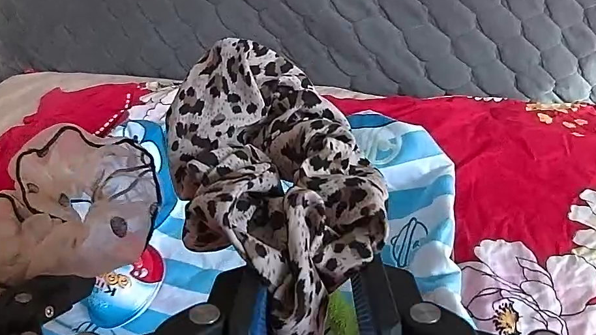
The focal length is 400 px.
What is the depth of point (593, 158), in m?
0.333
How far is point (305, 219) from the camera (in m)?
0.096
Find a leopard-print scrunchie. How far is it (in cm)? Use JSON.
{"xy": [274, 173], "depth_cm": 11.1}
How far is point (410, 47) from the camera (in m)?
0.517
